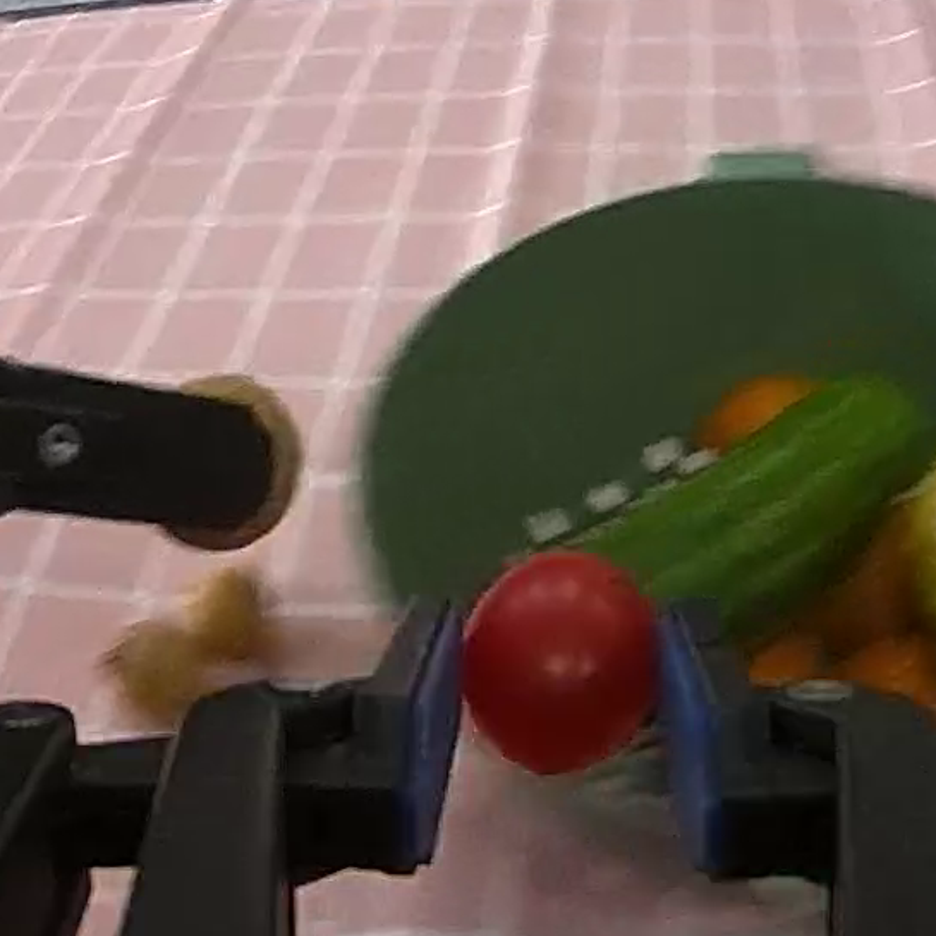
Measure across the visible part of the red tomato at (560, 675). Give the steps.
True size ≈ 2.7 cm
Edge pixels: (560, 553), (560, 773)
Apparent size = 773 - 553 = 220 px
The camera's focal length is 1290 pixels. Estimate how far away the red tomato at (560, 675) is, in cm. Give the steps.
Distance from the camera = focal length · true size / apparent size = 1290 · 2.7 / 220 = 15.8 cm
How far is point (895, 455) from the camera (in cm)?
29.4
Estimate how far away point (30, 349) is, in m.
0.45
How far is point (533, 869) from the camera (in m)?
0.28
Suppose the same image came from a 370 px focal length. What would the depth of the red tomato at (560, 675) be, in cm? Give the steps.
Distance from the camera = focal length · true size / apparent size = 370 · 2.7 / 220 = 4.5 cm
